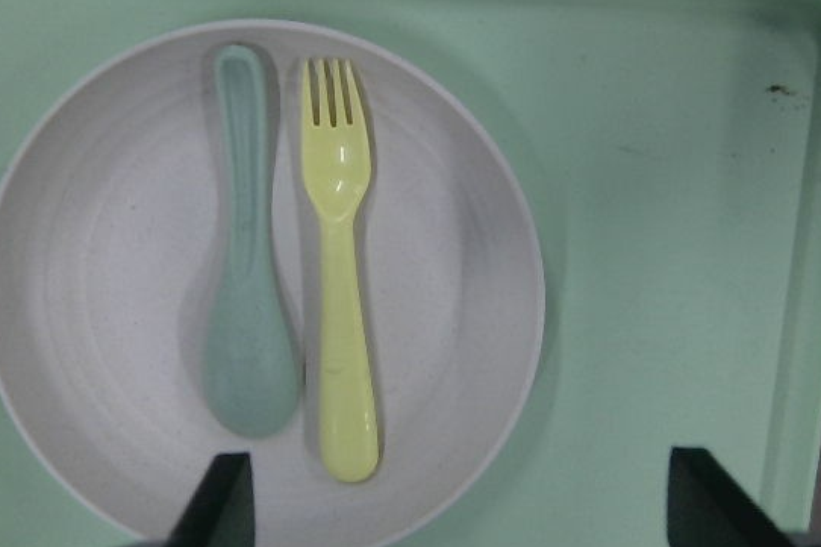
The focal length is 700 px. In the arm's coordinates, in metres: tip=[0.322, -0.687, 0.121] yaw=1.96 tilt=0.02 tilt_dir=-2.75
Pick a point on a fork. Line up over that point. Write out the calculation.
Fork: at (335, 158)
Going straight down, the gripper lands at: (436, 341)
Gap right in the picture ≈ -0.036 m
Gap up in the picture ≈ 0.073 m
Picture right, in the arm's axes = (cos(yaw), sin(yaw)) = (cos(1.96), sin(1.96)) = (-0.379, 0.925)
Picture up, in the arm's axes = (-sin(yaw), cos(yaw)) = (-0.925, -0.379)
Move = gap right · picture right + gap up · picture up = -0.036 · (-0.379, 0.925) + 0.073 · (-0.925, -0.379) = (-0.054, -0.061) m
Goal = tip + move = (0.322, -0.687) + (-0.054, -0.061) = (0.268, -0.748) m
Distance to move = √((-0.054)² + (-0.061)²) = 0.081 m
Already lined up (within 0.02 m)? 0.081 ≥ 0.02, so no
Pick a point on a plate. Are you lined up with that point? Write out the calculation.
Plate: at (106, 234)
Going straight down, the gripper lands at: (436, 341)
Gap right in the picture ≈ -0.125 m
Gap up in the picture ≈ 0.046 m
Picture right, in the arm's axes = (cos(yaw), sin(yaw)) = (cos(1.96), sin(1.96)) = (-0.379, 0.925)
Picture up, in the arm's axes = (-sin(yaw), cos(yaw)) = (-0.925, -0.379)
Move = gap right · picture right + gap up · picture up = -0.125 · (-0.379, 0.925) + 0.046 · (-0.925, -0.379) = (0.005, -0.133) m
Goal = tip + move = (0.322, -0.687) + (0.005, -0.133) = (0.327, -0.820) m
Distance to move = √(0.005² + (-0.133)²) = 0.133 m
Lined up (within 0.02 m)? 0.133 ≥ 0.02, so no
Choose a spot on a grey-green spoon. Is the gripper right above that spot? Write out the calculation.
Grey-green spoon: at (252, 375)
Going straight down, the gripper lands at: (436, 341)
Gap right in the picture ≈ -0.072 m
Gap up in the picture ≈ -0.010 m
Picture right, in the arm's axes = (cos(yaw), sin(yaw)) = (cos(1.96), sin(1.96)) = (-0.379, 0.925)
Picture up, in the arm's axes = (-sin(yaw), cos(yaw)) = (-0.925, -0.379)
Move = gap right · picture right + gap up · picture up = -0.072 · (-0.379, 0.925) + (-0.010) · (-0.925, -0.379) = (0.037, -0.063) m
Goal = tip + move = (0.322, -0.687) + (0.037, -0.063) = (0.359, -0.750) m
Distance to move = √(0.037² + (-0.063)²) = 0.073 m
Lined up (within 0.02 m)? 0.073 ≥ 0.02, so no
